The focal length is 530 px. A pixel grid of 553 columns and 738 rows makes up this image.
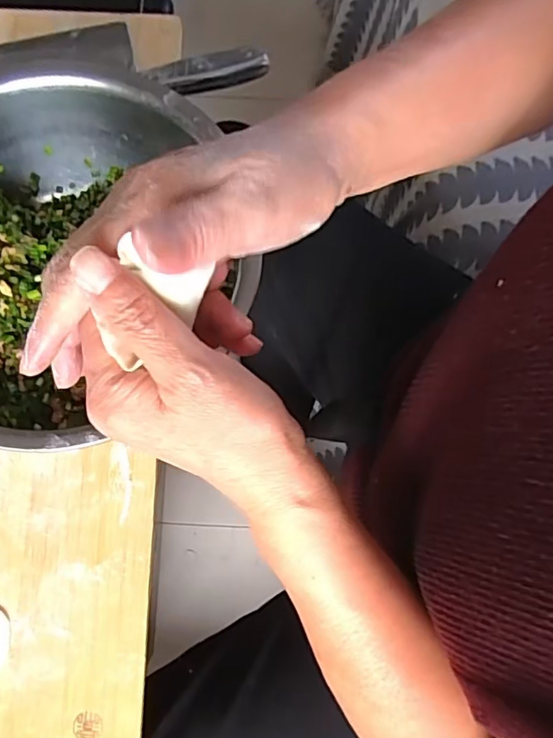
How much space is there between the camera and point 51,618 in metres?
0.357

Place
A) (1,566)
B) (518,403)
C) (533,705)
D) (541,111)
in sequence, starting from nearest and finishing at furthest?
(533,705), (518,403), (541,111), (1,566)

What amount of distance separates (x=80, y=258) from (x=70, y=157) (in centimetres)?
32.8

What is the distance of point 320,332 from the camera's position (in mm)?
521

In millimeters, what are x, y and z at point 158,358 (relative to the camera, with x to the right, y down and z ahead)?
(-43, -2, 185)

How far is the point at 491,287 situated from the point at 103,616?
33.0 cm

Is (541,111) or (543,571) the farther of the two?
(541,111)

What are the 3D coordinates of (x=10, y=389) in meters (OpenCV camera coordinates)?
(-0.194, 0.016, 0.363)

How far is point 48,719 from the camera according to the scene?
33.0 cm

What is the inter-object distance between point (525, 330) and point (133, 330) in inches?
6.18

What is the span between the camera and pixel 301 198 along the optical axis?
20.6 centimetres

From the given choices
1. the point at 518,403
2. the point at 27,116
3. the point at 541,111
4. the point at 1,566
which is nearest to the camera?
the point at 518,403

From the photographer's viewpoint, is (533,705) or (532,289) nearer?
(533,705)

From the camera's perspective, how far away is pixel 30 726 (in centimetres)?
32.6

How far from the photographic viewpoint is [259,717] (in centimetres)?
36.8

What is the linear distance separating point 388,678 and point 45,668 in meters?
0.264

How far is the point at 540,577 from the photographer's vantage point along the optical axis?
7.41 inches

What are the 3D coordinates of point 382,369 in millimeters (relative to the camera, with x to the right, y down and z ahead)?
(89, 7, 505)

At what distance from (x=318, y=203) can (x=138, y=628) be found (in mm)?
321

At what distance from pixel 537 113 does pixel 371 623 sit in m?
0.267

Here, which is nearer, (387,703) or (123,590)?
(387,703)

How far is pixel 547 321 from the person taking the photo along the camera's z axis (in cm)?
23.0

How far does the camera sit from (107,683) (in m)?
0.349
